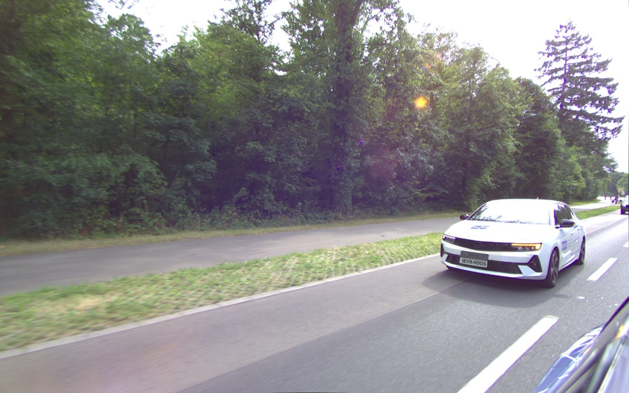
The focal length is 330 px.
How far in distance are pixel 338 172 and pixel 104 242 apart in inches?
440

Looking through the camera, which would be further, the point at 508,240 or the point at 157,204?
the point at 157,204

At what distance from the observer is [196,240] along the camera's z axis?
29.3 feet

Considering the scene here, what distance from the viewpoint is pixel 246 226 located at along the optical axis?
12612 mm

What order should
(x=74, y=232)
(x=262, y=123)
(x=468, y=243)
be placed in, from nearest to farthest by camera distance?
(x=468, y=243) → (x=74, y=232) → (x=262, y=123)

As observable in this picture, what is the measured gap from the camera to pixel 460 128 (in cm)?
2201

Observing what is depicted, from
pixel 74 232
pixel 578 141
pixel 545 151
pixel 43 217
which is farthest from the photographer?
pixel 578 141

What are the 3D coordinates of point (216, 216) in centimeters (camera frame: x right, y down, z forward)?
(-360, 87, 1245)

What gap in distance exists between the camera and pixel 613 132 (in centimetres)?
4661

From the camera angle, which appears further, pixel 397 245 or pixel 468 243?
pixel 397 245

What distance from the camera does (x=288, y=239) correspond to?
9.56 meters

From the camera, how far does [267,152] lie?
41.9ft

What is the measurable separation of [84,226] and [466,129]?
70.7 ft

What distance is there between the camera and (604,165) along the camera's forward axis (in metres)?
79.6

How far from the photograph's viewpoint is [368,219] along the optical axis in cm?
1560

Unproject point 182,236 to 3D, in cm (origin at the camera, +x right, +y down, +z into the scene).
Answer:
(-374, 123, 950)

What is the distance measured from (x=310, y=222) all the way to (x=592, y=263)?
9723mm

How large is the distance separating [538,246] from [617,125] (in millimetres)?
57528

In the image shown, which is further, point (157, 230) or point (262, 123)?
point (262, 123)

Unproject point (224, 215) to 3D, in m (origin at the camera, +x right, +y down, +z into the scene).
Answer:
(-3.45, 0.89, 13.13)

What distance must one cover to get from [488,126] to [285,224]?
15.7 metres

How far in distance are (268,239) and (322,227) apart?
132 inches

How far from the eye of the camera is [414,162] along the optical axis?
1857 centimetres
